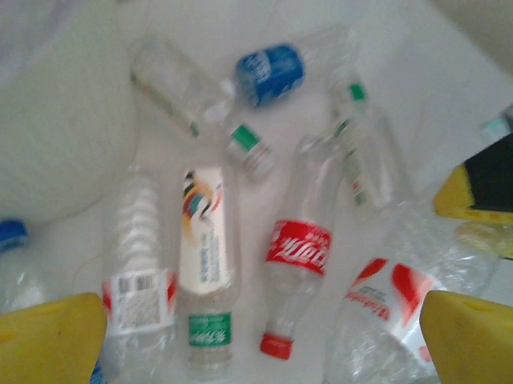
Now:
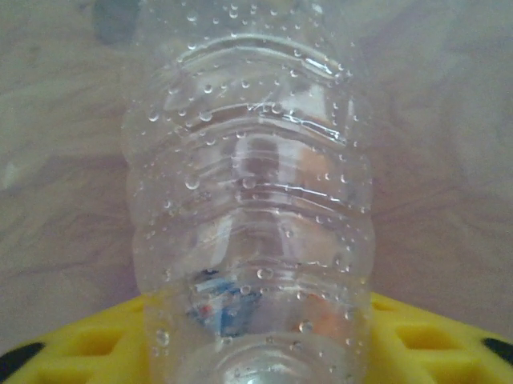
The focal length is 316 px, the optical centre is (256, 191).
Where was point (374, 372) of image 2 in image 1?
on the gripper
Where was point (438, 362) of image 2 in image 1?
on the gripper
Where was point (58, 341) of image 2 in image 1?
on the gripper
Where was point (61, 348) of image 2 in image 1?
on the gripper
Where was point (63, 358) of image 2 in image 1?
on the gripper
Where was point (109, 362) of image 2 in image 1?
on the gripper
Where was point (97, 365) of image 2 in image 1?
on the gripper
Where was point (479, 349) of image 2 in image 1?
on the gripper
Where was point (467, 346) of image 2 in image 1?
on the gripper
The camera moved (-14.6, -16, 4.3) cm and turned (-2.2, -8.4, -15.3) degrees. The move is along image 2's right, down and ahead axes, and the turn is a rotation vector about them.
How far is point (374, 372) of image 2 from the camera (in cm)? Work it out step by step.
Match in image 1: it moves with the camera, so can't triangulate
Depth by eye ≈ 7.2 cm
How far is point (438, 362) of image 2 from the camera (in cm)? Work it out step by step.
Match in image 1: it moves with the camera, so can't triangulate
Depth by eye ≈ 5.7 cm
